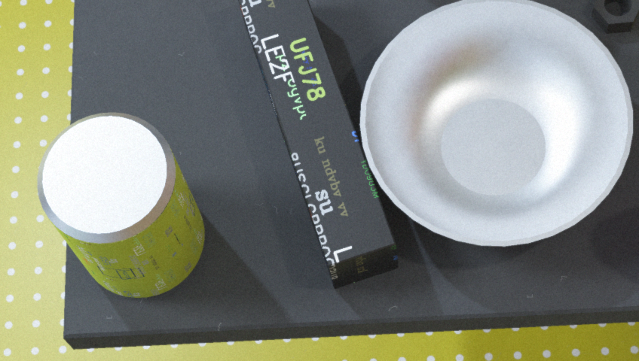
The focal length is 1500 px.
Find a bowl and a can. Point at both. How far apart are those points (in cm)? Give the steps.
Bowl: pixel (496, 121), depth ≈ 89.2 cm
Can: pixel (122, 204), depth ≈ 77.8 cm
Offset in the image plane ≈ 21.4 cm
Depth offset = 89.2 − 77.8 = 11.4 cm
Distance = √(offset in the image plane² + depth offset²) = √(21.4² + 11.4²) = 24.2 cm
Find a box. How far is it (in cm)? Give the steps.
Location: (320, 140)
Opposite edges: (285, 145), (352, 122)
Span in the image = √((352 − 285)² + (145 − 122)²) = 71 px
True span ≈ 4.0 cm
Distance = focal length × true span / span in the image = 1500 × 4.0 / 71 = 84.5 cm
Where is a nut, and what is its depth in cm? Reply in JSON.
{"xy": [616, 21], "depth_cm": 89.8}
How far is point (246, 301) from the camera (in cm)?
86.9
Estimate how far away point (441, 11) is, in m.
0.872
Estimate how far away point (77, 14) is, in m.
0.944
